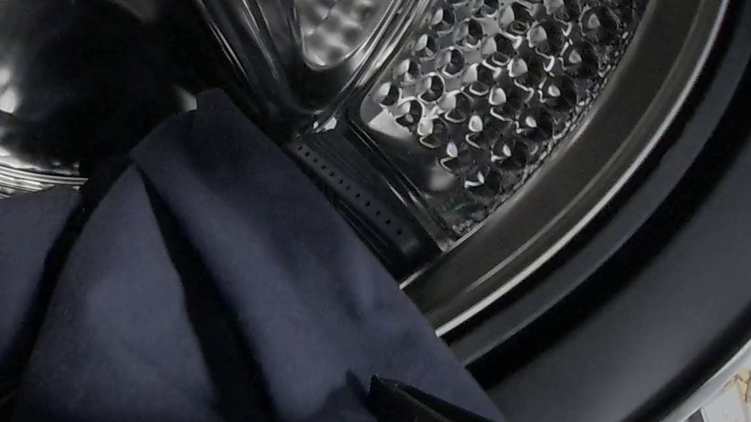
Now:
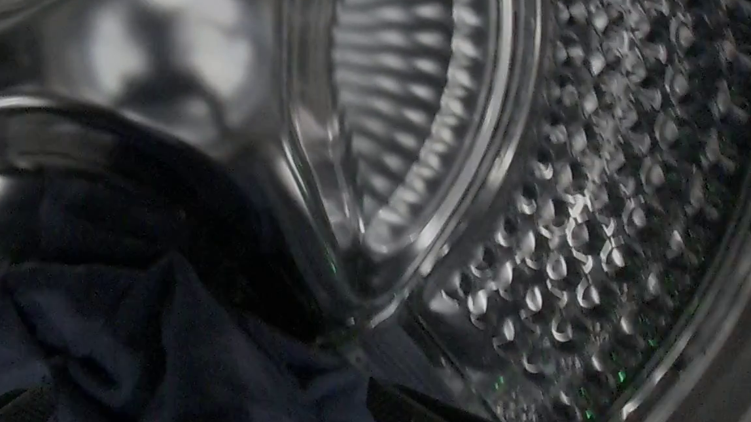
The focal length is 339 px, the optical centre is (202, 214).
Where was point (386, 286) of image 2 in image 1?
[326, 97]
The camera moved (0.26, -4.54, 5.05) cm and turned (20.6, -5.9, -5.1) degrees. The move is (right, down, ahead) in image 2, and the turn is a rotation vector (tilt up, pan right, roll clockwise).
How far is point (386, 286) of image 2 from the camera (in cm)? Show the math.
Match in image 1: (326, 97)
Lens distortion: too large to triangulate
Estimated depth ≈ 25.2 cm
